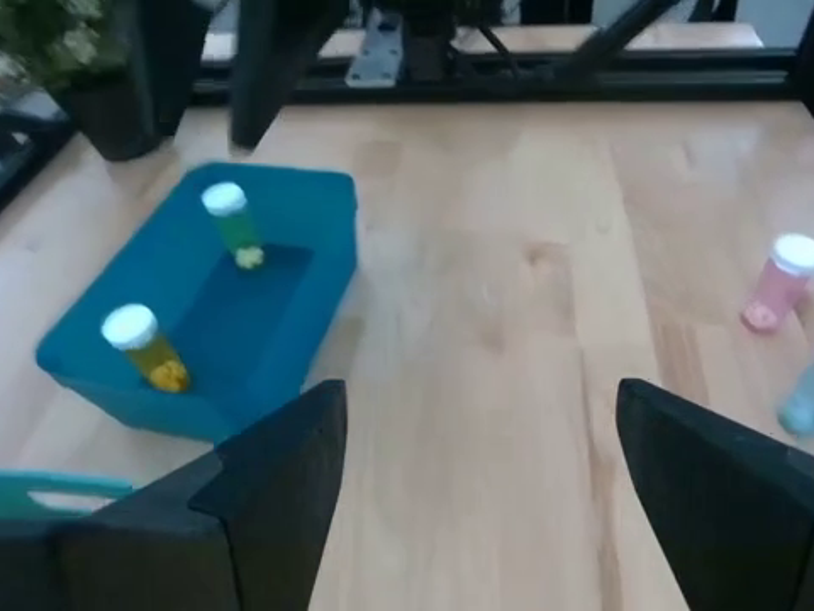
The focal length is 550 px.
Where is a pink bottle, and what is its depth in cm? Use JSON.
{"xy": [797, 257], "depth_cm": 30.1}
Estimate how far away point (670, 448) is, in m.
0.086
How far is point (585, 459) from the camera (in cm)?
29.5
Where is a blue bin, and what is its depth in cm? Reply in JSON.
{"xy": [245, 319], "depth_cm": 37.8}
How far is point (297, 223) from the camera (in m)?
0.406
